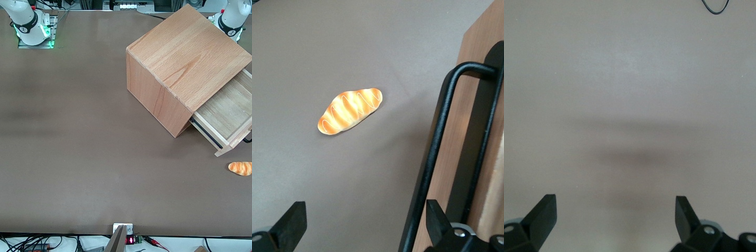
> Depth of the spot at pixel (490, 112) from the viewer?
Approximately 145 mm
> What's the distance to the handle bar at pixel (437, 152) from the camera position?
Approximately 138 mm
> Can you see whether the spot at pixel (462, 179) or the spot at pixel (336, 20) is farther from the camera?
The spot at pixel (336, 20)
> Please report the distance between the lens and the spot at pixel (425, 194).
Approximately 138 mm
> How far from the camera would you say the spot at pixel (383, 84) is?
Approximately 402 mm
> From the camera's viewpoint, is the spot at pixel (447, 151) closer in than the spot at pixel (344, 111)? True or false?
True
